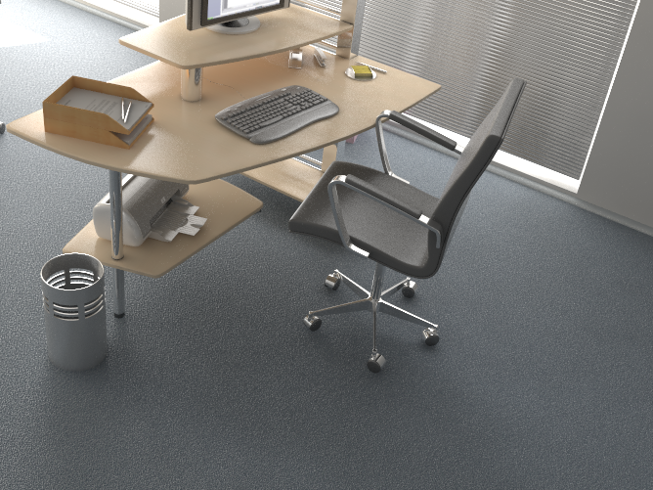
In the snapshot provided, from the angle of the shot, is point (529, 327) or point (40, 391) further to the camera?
point (529, 327)

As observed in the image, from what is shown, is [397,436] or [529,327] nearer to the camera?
[397,436]

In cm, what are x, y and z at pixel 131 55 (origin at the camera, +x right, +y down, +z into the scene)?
(-119, -116, 526)

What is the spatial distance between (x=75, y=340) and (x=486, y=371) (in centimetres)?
152

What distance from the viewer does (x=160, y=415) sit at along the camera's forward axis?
295 cm

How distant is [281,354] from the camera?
3.26 metres

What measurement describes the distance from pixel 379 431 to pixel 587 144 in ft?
6.77

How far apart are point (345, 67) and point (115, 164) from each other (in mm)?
1236

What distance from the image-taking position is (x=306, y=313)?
3.47m

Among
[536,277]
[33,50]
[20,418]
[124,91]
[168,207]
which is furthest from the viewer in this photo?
[33,50]

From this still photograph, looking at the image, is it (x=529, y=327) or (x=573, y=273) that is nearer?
(x=529, y=327)

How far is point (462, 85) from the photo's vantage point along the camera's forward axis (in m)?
4.55

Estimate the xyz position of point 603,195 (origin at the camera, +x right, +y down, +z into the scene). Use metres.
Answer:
(1.37, -0.25, 4.32)

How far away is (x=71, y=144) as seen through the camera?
291cm

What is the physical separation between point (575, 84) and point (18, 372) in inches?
112

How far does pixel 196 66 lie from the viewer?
3167mm

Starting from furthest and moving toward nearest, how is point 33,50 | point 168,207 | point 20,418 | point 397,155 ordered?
1. point 33,50
2. point 397,155
3. point 168,207
4. point 20,418

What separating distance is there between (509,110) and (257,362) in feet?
4.21

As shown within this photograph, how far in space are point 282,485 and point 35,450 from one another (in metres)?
0.80

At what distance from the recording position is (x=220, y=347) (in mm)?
3252

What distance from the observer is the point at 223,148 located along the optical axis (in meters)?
3.00

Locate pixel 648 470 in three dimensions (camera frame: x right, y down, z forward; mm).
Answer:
(1104, 774, 3000)

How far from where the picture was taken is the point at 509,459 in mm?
2970
